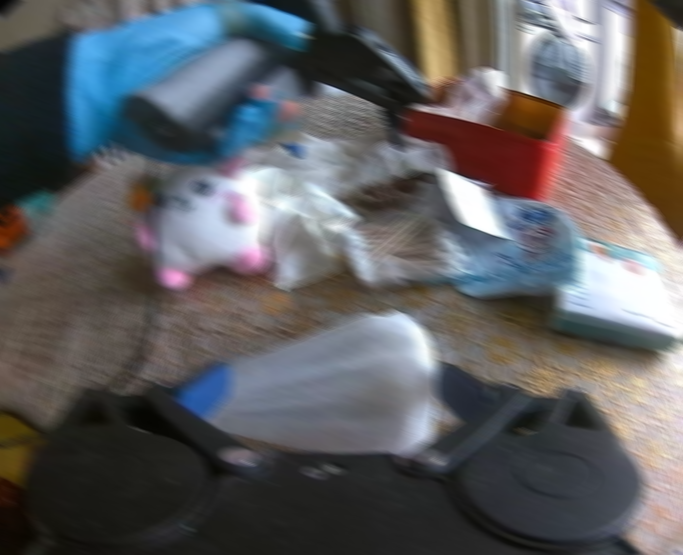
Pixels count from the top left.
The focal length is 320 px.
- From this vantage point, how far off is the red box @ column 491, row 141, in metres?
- 0.235 m
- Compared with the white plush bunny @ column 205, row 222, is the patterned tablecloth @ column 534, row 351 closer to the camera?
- yep
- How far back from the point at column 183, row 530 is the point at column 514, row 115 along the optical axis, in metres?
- 0.296 m
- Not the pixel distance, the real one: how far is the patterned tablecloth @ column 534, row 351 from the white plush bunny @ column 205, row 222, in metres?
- 0.235 m
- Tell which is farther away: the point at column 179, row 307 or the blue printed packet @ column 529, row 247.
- the point at column 179, row 307
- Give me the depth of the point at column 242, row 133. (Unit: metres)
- 0.133 m
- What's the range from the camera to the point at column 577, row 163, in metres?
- 0.302 m
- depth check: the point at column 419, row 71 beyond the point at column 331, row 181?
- yep
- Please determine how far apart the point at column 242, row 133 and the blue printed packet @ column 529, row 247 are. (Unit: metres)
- 0.196 m
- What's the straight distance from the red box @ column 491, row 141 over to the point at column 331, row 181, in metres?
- 0.154 m
